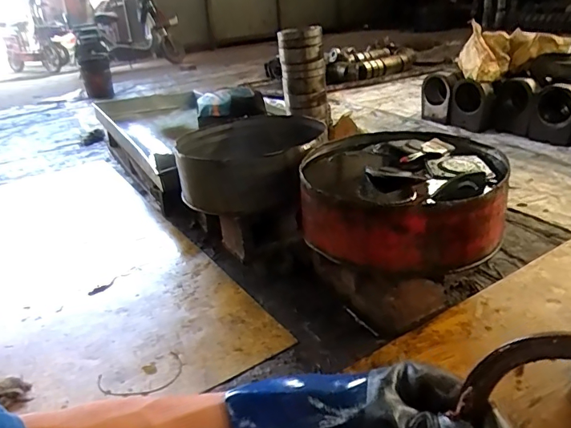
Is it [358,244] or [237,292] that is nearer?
[358,244]

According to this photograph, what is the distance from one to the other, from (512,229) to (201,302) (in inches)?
41.71

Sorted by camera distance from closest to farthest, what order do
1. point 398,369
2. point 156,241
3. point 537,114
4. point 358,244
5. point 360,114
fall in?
1. point 398,369
2. point 358,244
3. point 156,241
4. point 537,114
5. point 360,114

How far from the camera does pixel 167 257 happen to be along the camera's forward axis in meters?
1.558

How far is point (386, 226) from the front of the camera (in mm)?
1058

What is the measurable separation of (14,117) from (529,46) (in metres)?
2.604

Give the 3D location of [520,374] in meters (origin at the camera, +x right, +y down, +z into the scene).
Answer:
(0.518, 0.356, 1.046)

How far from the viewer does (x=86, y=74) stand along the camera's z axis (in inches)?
103.32

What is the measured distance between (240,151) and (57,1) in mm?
1513

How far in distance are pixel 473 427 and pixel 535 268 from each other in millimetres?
1213

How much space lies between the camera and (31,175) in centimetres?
200.6

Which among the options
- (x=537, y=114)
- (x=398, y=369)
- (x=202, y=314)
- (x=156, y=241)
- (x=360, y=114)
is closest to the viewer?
(x=398, y=369)

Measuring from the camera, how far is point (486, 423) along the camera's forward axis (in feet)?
1.023

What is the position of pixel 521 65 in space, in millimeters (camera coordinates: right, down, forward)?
(1136, -717, 2280)

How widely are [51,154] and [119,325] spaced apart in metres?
1.204

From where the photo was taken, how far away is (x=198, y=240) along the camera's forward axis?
1.619 m

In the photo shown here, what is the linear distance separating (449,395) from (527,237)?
4.538 ft

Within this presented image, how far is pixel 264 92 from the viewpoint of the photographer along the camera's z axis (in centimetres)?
278.6

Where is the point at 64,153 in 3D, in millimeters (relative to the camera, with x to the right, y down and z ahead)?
(-1058, -290, 2178)

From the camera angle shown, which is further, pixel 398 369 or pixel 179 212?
pixel 179 212

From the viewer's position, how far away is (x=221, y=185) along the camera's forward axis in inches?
54.16

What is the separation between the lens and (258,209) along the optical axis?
1.424 m

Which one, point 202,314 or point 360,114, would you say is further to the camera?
point 360,114
